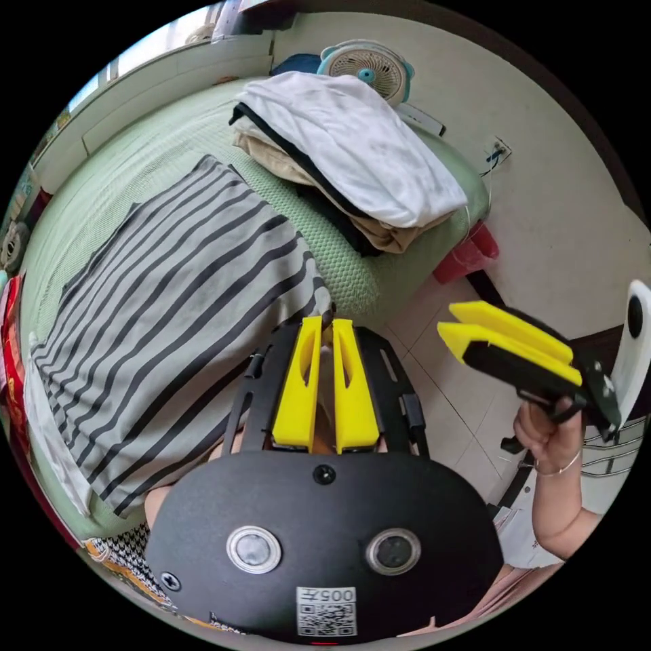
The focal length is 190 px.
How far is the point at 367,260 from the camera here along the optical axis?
12.69 inches

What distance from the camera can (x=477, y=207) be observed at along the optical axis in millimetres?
505

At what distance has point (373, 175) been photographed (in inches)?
7.72

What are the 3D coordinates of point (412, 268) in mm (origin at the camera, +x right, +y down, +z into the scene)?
(187, -133, 385)

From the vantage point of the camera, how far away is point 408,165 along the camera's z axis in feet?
0.76

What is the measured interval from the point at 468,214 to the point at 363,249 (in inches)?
20.99

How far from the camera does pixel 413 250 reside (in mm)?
368

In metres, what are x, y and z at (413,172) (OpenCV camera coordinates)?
(0.142, -0.257, 0.231)

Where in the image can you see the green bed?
[135, 162]

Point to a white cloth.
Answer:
(50, 435)

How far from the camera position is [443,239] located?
1.410 feet

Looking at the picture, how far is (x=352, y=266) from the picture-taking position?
0.31 m

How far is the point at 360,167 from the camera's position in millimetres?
192
